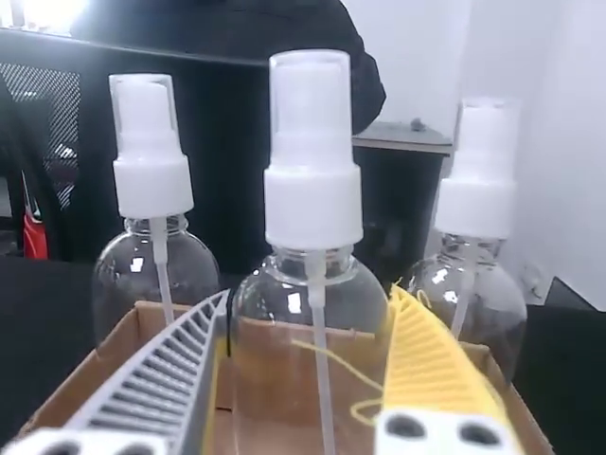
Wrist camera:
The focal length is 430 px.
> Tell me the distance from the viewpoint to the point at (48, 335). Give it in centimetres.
25.8
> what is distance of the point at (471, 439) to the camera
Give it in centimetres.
7.2
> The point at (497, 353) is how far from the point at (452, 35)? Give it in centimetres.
156.9
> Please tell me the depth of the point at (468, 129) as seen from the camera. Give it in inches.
5.0
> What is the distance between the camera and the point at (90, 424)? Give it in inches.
3.0
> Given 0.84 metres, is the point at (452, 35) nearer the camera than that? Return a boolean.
false
